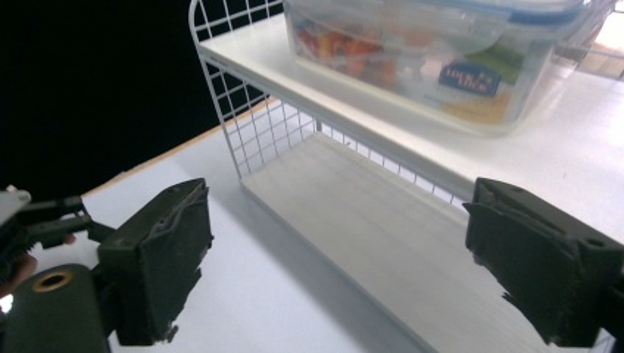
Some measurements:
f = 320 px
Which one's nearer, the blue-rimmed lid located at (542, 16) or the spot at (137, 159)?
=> the blue-rimmed lid located at (542, 16)
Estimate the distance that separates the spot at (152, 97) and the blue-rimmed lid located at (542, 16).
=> about 1226 millimetres
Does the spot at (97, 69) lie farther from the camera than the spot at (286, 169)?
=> yes
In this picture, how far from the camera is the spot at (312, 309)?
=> about 320 millimetres
